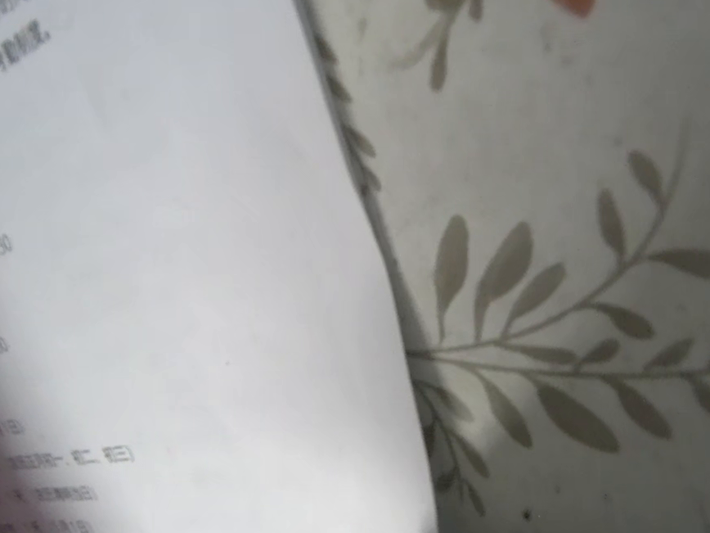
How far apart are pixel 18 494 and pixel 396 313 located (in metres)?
0.126

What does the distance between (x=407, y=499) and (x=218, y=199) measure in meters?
0.058

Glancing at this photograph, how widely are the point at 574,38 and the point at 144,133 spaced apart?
0.071m

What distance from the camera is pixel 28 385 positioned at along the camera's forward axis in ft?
0.459

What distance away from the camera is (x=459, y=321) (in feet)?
0.270

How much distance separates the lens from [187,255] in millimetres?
104

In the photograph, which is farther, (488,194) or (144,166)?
(144,166)

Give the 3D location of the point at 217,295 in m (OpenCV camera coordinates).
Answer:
(-0.023, 0.005, 0.103)

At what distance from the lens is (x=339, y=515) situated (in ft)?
0.345

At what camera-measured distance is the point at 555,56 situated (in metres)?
0.065

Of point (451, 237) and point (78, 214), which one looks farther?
point (78, 214)

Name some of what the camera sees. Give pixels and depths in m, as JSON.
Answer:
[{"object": "loose sheet", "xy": [111, 230], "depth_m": 0.111}]

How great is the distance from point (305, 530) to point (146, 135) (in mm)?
74

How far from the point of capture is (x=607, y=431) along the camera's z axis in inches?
2.94

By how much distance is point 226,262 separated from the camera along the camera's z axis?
100mm

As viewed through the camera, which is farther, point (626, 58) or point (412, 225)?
point (412, 225)

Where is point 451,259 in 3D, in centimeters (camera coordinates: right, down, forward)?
(1.4, -0.1, 8.0)

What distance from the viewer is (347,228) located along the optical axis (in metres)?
0.087
